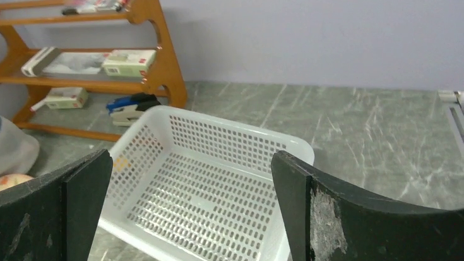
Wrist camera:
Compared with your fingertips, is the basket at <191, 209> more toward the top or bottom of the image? bottom
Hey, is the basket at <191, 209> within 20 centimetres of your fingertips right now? no
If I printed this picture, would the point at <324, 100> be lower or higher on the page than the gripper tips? higher
